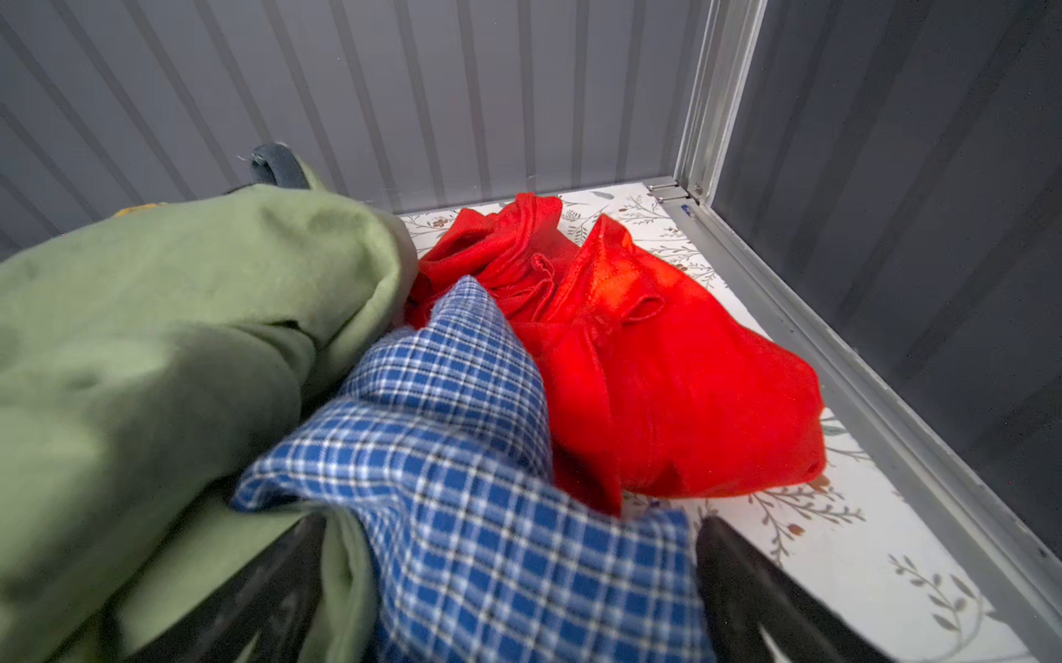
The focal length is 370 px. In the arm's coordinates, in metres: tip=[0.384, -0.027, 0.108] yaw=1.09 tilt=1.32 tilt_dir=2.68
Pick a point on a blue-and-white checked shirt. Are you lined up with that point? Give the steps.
Blue-and-white checked shirt: pixel (514, 576)
Spot straight below the gripper: (509, 535)
Gap right in the picture ≈ 0.003 m
Gap up in the picture ≈ -0.016 m
Picture right, in the arm's axes = (cos(yaw), sin(yaw)) = (cos(1.09), sin(1.09)) = (0.462, 0.887)
Picture up, in the arm's axes = (-sin(yaw), cos(yaw)) = (-0.887, 0.462)
Move = gap right · picture right + gap up · picture up = 0.003 · (0.462, 0.887) + (-0.016) · (-0.887, 0.462) = (0.016, -0.005) m
Target = tip + move = (0.384, -0.027) + (0.016, -0.005) = (0.400, -0.032) m
Distance to move = √(0.016² + (-0.005)²) = 0.017 m
Lined up (within 0.02 m)? 0.017 < 0.02, so yes
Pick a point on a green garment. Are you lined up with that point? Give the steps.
Green garment: pixel (167, 394)
Spot straight below the gripper: (509, 535)
Gap right in the picture ≈ -0.065 m
Gap up in the picture ≈ 0.010 m
Picture right, in the arm's axes = (cos(yaw), sin(yaw)) = (cos(1.09), sin(1.09)) = (0.462, 0.887)
Picture up, in the arm's axes = (-sin(yaw), cos(yaw)) = (-0.887, 0.462)
Move = gap right · picture right + gap up · picture up = -0.065 · (0.462, 0.887) + 0.010 · (-0.887, 0.462) = (-0.039, -0.053) m
Target = tip + move = (0.384, -0.027) + (-0.039, -0.053) = (0.345, -0.080) m
Distance to move = √((-0.039)² + (-0.053)²) = 0.066 m
Lined up (within 0.02 m)? 0.066 ≥ 0.02, so no
